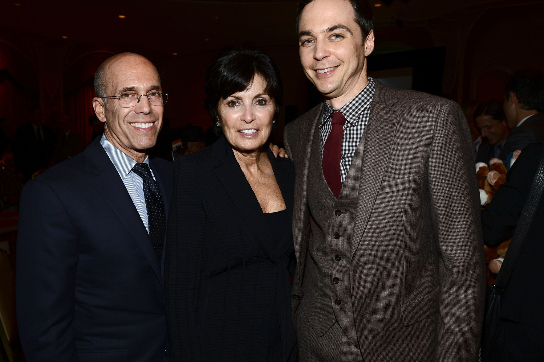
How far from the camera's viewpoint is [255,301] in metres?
1.57

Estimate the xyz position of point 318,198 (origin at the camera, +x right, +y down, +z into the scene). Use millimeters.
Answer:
(173, 66, 1487)

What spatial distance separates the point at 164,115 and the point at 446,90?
399 inches

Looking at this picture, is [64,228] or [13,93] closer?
[64,228]

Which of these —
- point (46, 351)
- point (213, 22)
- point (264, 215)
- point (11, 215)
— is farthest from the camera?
point (213, 22)

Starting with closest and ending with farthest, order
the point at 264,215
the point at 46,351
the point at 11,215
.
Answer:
the point at 46,351 < the point at 264,215 < the point at 11,215

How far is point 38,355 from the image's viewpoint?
4.25ft

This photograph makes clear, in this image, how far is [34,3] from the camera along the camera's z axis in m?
8.34

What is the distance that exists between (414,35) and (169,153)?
7.83m

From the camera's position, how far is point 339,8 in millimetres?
1445

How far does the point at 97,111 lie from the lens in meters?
1.62

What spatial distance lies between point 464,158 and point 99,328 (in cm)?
136

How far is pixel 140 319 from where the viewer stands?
1.45 m

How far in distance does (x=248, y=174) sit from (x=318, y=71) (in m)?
0.57

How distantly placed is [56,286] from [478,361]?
141cm

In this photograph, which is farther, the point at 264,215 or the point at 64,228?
the point at 264,215

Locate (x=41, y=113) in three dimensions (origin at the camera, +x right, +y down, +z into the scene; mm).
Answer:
(-4354, -1270, 7358)

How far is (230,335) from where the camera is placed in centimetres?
153

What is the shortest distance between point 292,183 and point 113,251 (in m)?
0.82

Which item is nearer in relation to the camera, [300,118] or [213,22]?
[300,118]

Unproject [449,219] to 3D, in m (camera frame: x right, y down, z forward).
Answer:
(0.56, 0.12, 1.25)

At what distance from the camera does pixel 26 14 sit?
914 centimetres

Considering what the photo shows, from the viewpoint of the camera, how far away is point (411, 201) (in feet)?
4.27
